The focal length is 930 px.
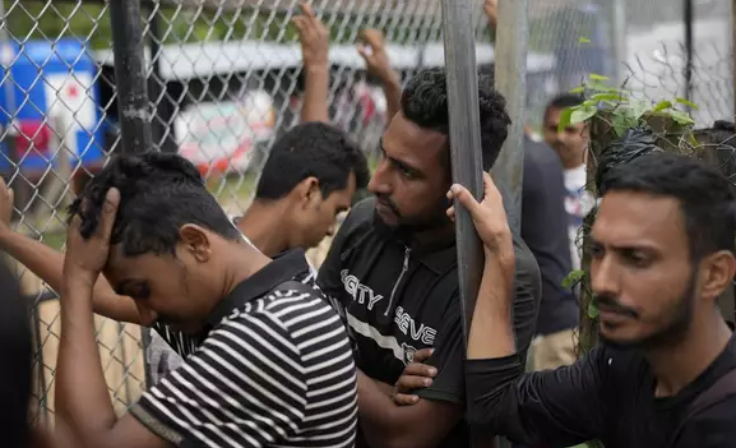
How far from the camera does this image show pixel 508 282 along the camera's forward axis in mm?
2315

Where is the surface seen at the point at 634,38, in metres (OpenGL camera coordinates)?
(2.38, 1.65, -8.33)

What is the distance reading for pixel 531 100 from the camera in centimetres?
834

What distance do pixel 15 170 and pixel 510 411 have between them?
1961 mm

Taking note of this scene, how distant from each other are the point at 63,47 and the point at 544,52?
23.0 ft

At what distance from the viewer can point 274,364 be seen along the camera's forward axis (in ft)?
6.34

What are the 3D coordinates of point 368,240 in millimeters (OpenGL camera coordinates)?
(0, -51, -2877)

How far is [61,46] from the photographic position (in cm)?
1141

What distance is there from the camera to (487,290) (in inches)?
91.4

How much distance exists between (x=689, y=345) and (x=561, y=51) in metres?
5.13

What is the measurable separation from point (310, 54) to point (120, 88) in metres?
1.55

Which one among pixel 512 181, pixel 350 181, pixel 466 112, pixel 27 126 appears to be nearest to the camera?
pixel 466 112

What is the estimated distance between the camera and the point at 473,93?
2325mm

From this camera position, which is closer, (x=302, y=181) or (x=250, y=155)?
(x=302, y=181)

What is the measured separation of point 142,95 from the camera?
2.92m

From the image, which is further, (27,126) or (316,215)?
(27,126)

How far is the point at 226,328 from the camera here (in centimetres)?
198

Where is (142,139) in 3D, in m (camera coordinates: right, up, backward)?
(-0.71, 0.26, -2.93)

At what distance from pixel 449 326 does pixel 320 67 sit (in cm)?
213

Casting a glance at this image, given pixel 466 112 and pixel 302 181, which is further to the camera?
pixel 302 181

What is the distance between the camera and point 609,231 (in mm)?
2036

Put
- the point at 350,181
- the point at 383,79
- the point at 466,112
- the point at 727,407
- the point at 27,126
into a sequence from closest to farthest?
the point at 727,407 → the point at 466,112 → the point at 350,181 → the point at 383,79 → the point at 27,126

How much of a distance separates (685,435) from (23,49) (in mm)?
2534
